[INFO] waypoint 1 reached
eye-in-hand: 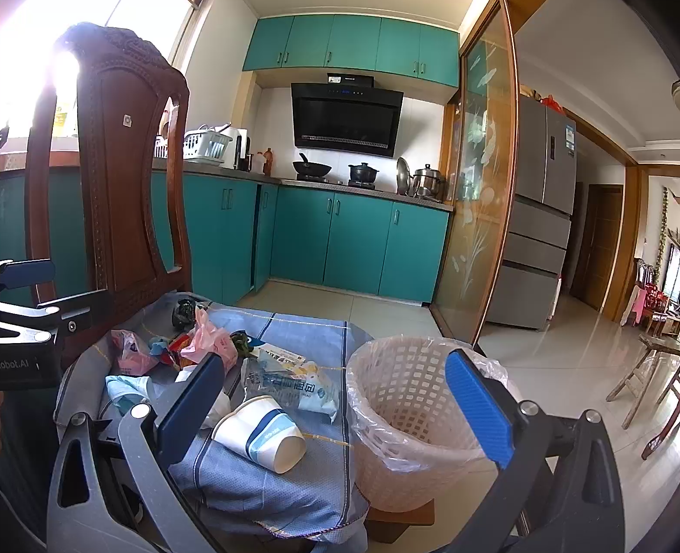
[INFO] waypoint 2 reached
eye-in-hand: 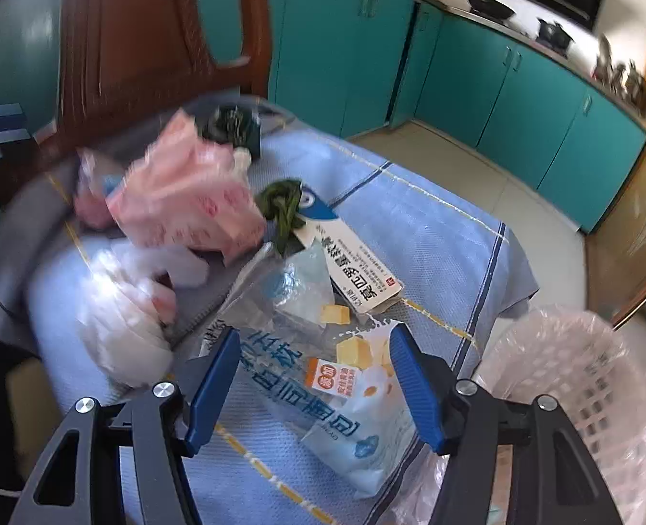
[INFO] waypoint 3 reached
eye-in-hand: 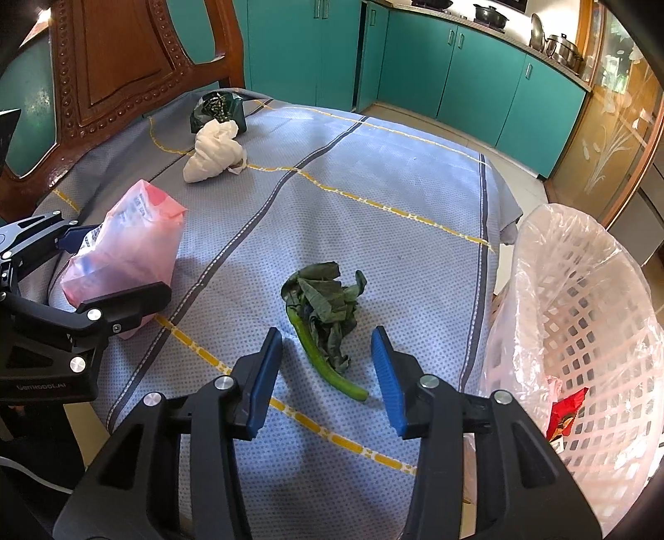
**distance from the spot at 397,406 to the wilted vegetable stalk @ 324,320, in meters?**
0.05

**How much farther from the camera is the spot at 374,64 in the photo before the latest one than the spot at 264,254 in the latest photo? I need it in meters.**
0.84

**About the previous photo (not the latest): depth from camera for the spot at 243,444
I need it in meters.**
0.14

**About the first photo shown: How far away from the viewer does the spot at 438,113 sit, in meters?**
2.07

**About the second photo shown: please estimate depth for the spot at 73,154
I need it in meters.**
0.21

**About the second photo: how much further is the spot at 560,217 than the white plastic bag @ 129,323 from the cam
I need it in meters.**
1.14

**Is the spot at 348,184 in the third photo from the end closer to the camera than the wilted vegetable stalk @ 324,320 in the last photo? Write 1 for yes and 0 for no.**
0

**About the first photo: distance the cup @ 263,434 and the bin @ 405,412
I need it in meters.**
0.34

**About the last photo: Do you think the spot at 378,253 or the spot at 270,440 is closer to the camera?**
spot at 270,440

